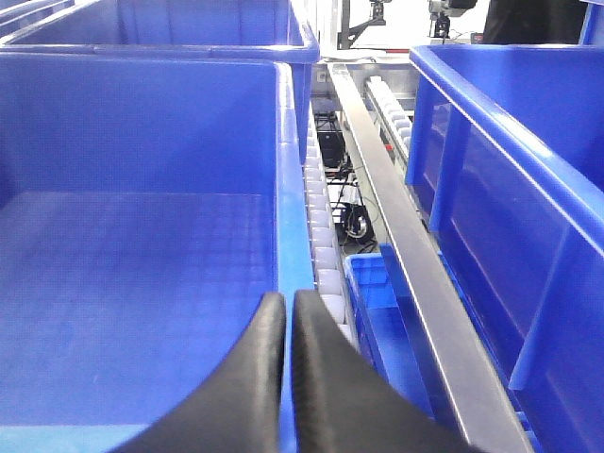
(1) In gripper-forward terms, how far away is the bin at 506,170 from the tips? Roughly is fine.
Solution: Approx. 23 cm
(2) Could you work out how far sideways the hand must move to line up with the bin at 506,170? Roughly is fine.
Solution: 16 cm right
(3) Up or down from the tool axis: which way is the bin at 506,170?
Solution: Down
